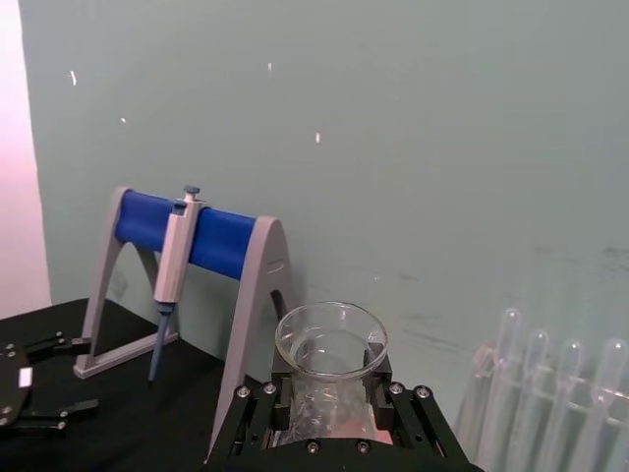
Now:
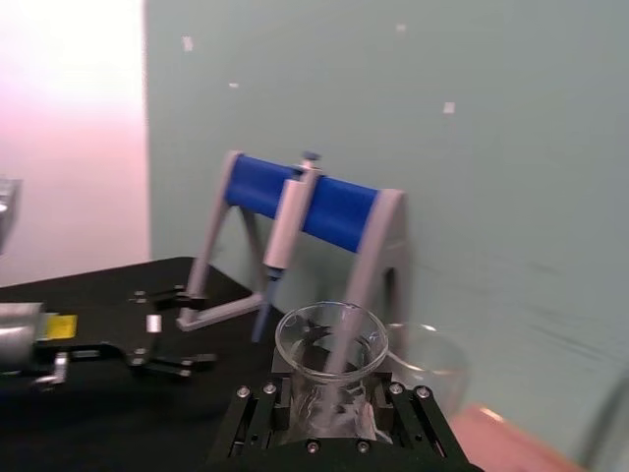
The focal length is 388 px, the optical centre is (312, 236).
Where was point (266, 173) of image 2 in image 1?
[153, 208]
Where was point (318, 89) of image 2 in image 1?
[203, 123]
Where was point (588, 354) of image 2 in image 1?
[451, 348]
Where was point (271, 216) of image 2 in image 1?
[159, 251]
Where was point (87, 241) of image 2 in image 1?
out of view
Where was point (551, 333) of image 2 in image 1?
[422, 334]
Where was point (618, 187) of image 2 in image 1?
[453, 201]
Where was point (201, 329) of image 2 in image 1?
[99, 374]
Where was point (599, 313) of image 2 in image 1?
[454, 311]
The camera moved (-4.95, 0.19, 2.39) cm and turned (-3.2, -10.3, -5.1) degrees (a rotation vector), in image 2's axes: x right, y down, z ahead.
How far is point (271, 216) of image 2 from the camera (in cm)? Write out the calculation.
In image 1: (159, 251)
Lens distortion: small
With the camera's turn undone = (159, 251) rotated by (3.2, 10.3, 5.1) degrees = (235, 219)
Parallax in x = 235 − 271 = -36 px
Pixels from centre = 235 − 312 = -77 px
Depth = (focal length × move right − pixels from centre × move ahead) / parallax = (388 × (-4.95) − (-77) × 2.39) / (-36) = (-1920.6 − (-184.03)) / (-36) = -1736.57 / (-36) = 48.2 cm
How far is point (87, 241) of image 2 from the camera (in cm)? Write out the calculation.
In image 1: out of view, so can't triangulate
Depth by eye ≈ 98.4 cm
